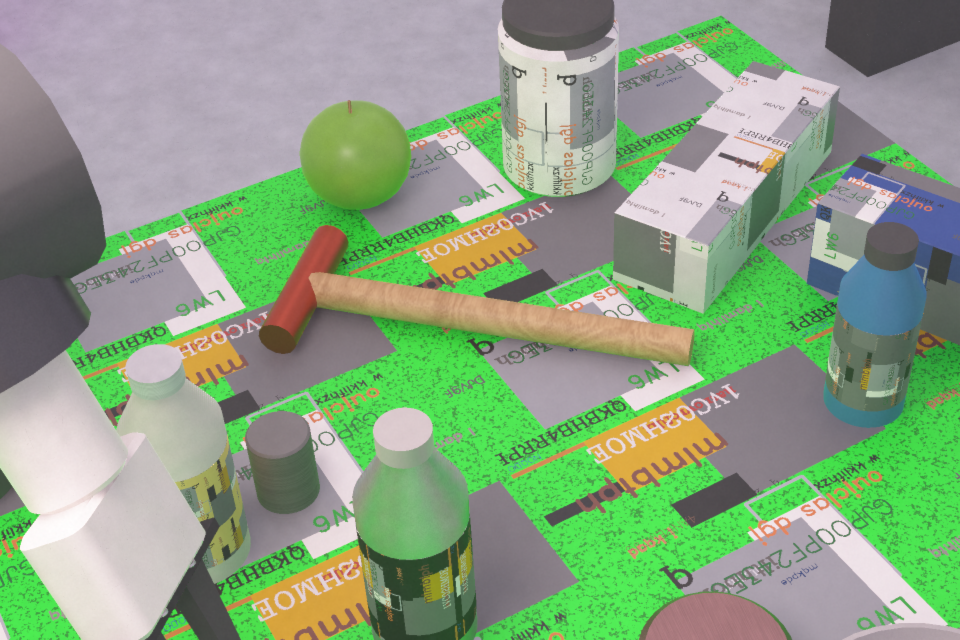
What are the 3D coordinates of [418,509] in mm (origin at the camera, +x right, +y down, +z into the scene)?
(-31, 96, 769)

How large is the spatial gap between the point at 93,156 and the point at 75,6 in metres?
0.512

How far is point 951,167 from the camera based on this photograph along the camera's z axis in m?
2.444

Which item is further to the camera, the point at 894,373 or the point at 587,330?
the point at 587,330

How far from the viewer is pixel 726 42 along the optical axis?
1.308 m

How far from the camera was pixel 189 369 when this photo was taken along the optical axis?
1.036 m

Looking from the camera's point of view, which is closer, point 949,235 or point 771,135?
point 949,235

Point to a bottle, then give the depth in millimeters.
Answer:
(415, 535), 772 millimeters

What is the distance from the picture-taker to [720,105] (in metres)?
1.131

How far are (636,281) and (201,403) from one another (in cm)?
36.3

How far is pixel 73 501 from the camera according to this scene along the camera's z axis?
1.985 ft

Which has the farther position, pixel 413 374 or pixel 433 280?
pixel 433 280

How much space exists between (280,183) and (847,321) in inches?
18.68

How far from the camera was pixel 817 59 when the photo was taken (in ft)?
8.829

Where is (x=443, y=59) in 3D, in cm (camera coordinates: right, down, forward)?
(-6.6, -47.2, 274.3)

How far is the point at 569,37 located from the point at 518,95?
0.065m

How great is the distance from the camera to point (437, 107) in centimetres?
263.2

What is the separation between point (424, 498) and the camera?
768 millimetres
